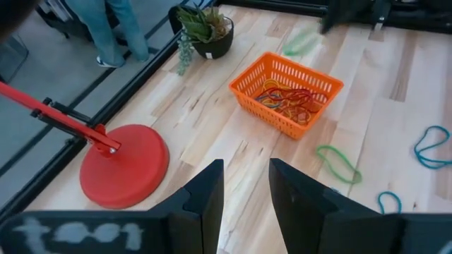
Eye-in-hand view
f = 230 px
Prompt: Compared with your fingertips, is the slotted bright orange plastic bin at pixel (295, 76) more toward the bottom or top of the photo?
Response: top

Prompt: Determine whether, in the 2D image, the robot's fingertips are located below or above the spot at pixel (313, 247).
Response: above

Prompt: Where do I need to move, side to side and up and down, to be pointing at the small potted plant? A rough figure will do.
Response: 51mm left; 90mm up

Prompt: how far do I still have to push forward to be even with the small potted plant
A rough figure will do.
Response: 399mm

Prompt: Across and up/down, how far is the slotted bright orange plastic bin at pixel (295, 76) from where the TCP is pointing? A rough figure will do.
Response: 111mm right; 4mm up

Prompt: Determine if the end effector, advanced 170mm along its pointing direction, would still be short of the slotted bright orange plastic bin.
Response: yes

